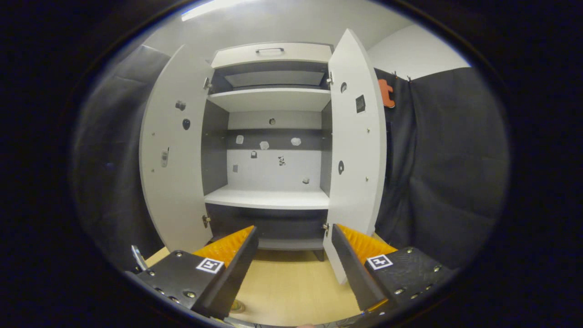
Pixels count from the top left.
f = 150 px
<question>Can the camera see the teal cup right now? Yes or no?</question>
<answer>no</answer>
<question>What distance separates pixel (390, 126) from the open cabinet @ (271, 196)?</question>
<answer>approx. 0.929 m</answer>
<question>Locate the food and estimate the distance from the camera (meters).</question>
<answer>not in view</answer>
